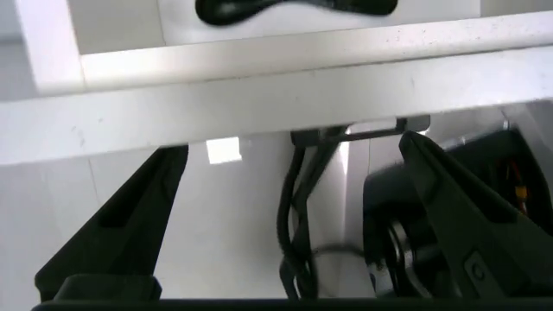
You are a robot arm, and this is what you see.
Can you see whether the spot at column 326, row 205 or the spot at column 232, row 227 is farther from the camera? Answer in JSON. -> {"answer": "spot at column 232, row 227"}
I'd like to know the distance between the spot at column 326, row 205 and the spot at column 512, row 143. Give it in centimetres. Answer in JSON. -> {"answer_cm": 32.4}
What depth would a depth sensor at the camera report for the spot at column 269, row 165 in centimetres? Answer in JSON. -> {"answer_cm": 64.5}
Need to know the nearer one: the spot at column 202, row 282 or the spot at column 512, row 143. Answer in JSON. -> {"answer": "spot at column 512, row 143"}
